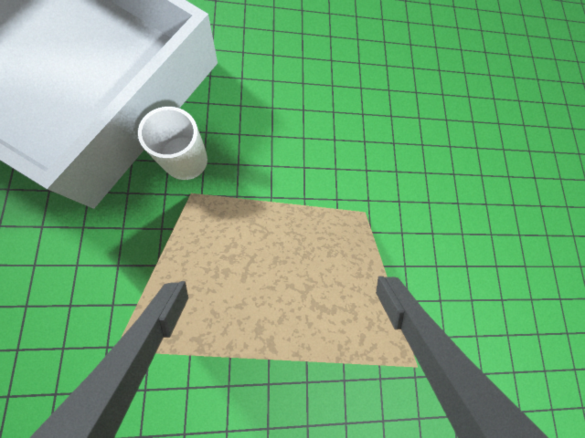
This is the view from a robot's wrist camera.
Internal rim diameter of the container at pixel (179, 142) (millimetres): 30
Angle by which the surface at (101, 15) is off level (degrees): 0
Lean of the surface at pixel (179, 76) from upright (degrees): 0
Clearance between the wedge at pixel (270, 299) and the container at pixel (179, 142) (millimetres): 11
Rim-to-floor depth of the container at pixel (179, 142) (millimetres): 32
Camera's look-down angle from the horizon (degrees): 76
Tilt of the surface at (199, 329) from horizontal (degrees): 37
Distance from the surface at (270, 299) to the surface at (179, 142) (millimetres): 132
